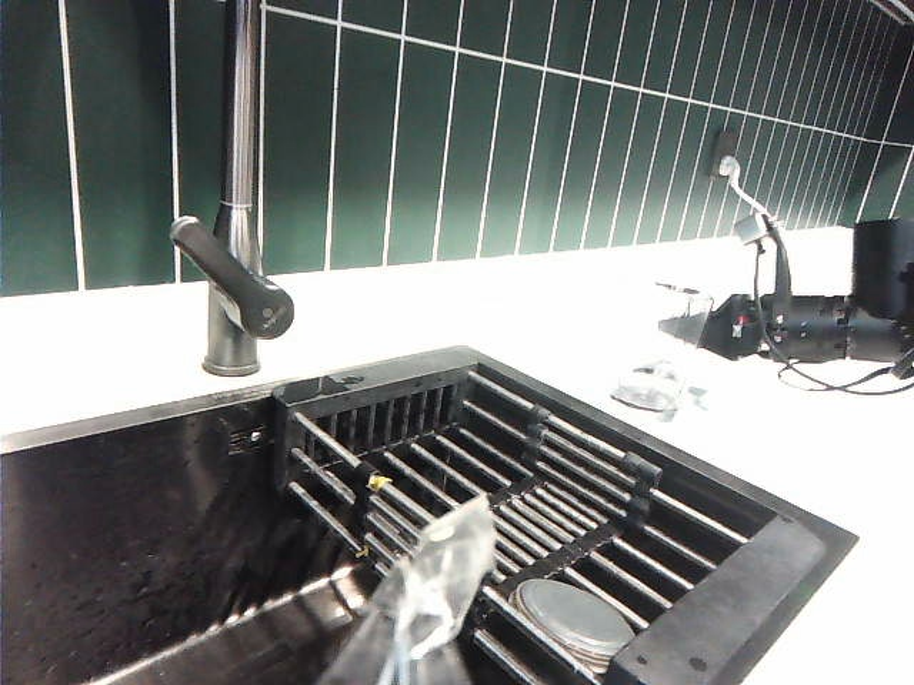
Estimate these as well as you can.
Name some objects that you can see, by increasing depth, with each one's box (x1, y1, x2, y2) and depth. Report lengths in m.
round metal lid: [516, 579, 634, 659]; 0.403 m
black dish drying rack: [274, 348, 854, 685]; 0.470 m
black faucet: [171, 0, 294, 375]; 0.474 m
black kitchen sink: [1, 348, 855, 685]; 0.535 m

